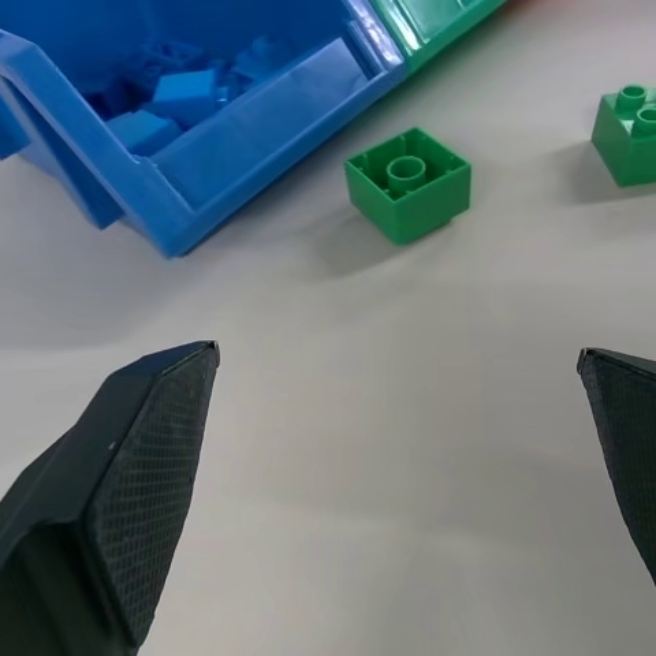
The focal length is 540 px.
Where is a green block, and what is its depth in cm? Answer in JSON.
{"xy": [409, 183], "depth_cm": 18.4}
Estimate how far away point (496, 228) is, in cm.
18.7
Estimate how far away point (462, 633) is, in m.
0.10
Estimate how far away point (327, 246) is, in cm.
19.4
